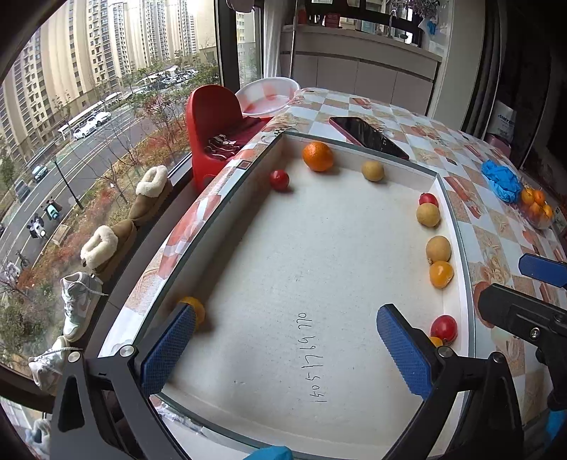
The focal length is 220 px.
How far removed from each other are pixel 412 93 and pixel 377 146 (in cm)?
146.2

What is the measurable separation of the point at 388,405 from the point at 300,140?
283 mm

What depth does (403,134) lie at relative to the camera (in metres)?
0.368

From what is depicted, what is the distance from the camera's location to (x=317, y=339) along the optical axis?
0.437 ft

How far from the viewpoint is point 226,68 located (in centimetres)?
93.3

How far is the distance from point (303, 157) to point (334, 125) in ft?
0.572

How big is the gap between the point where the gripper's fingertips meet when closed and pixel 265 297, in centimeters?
2.6

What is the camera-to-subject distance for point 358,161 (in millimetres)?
247

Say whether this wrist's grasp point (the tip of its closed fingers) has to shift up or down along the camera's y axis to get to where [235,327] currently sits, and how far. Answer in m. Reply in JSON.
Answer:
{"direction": "down", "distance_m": 0.023}

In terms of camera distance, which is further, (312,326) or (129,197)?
(129,197)

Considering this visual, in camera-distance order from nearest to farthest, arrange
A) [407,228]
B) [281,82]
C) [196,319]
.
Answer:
[196,319] < [407,228] < [281,82]

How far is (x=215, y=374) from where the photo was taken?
115 mm

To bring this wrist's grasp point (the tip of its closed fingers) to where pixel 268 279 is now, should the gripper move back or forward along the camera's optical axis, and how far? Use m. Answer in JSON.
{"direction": "forward", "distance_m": 0.031}

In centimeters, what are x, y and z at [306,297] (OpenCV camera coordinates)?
(1.5, 4.0, 15.2)

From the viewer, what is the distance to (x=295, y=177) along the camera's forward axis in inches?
9.49

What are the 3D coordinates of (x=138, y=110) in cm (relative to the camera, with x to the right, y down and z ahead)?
(-71.4, -63.8, 73.6)

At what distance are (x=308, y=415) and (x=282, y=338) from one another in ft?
0.181

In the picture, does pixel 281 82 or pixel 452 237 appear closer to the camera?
pixel 452 237

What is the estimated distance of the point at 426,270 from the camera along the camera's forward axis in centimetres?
16.9

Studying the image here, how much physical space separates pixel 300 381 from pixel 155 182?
0.819m

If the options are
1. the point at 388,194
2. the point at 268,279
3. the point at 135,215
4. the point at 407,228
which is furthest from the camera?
the point at 135,215

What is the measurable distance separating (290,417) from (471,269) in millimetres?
222

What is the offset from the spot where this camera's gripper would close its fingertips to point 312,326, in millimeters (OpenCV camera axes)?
(18, 22, 8)

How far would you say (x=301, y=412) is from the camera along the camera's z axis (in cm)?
10.3

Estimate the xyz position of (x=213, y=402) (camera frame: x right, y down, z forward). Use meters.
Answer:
(-0.045, 0.100, 0.103)

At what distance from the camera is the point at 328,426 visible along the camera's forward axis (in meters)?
0.096

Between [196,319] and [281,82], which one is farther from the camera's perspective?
[281,82]
